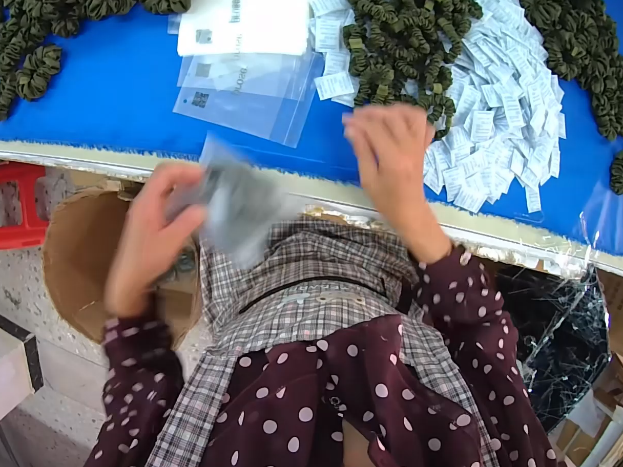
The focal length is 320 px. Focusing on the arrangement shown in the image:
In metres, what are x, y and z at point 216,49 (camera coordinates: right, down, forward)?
(-0.125, -0.256, 0.367)

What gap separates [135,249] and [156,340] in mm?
130

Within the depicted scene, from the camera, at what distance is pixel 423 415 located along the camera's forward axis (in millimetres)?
197

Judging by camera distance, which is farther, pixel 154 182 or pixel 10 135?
pixel 10 135

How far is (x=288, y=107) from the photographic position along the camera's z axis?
0.40 m

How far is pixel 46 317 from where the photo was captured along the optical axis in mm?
1075

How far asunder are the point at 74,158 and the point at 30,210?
108.8 centimetres

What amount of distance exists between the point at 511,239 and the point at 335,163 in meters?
0.32

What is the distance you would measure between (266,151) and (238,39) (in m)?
0.17

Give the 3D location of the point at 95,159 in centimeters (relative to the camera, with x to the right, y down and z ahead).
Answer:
(-31.9, -11.1, 37.9)

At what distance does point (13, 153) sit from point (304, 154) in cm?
52.1

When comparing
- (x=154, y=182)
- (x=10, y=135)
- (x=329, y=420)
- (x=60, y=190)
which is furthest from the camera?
(x=60, y=190)

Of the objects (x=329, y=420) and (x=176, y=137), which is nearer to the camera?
(x=329, y=420)

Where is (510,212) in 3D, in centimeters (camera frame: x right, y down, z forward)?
(32.4, -3.1, 43.3)

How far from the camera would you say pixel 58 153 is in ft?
1.22

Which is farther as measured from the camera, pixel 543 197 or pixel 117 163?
pixel 543 197

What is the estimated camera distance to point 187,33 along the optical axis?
35.6cm

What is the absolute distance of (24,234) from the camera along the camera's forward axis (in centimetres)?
89.9

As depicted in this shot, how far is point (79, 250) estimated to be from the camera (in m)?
0.76

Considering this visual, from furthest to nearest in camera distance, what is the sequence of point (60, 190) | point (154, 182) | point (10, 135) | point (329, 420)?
point (60, 190)
point (10, 135)
point (154, 182)
point (329, 420)

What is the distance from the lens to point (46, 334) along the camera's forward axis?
107.3 centimetres

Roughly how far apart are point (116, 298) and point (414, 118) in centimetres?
37.0

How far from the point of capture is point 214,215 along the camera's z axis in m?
0.33
